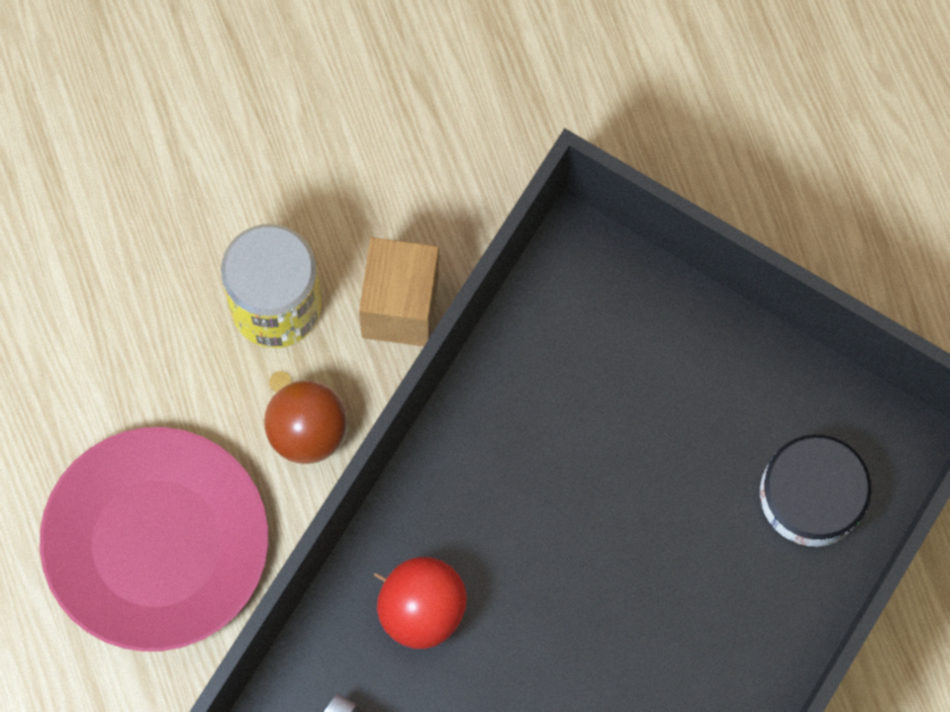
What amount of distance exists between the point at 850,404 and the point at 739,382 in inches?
3.57

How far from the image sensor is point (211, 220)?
2.367m

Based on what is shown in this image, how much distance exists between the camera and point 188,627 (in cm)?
226.7

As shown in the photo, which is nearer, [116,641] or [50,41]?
[116,641]

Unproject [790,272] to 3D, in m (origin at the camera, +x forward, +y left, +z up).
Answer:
(2.238, -0.243, 0.064)

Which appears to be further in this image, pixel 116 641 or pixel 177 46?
pixel 177 46

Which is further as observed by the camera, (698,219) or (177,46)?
(177,46)

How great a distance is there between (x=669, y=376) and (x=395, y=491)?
0.240 meters

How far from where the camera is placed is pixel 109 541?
229.7 cm

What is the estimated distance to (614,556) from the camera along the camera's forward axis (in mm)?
2300

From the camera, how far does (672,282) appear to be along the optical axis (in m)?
2.356

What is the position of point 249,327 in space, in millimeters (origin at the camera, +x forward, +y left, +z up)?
(2290, 178, 22)

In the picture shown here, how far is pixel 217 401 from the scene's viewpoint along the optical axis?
91.73 inches

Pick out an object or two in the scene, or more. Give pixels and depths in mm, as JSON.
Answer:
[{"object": "ball", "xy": [306, 422], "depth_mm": 2259}, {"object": "can", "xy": [815, 489], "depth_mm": 2280}]

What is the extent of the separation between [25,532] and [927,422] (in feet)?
2.380

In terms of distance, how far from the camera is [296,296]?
2.238 metres

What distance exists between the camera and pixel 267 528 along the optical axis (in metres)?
2.305

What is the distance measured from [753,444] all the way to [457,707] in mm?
317
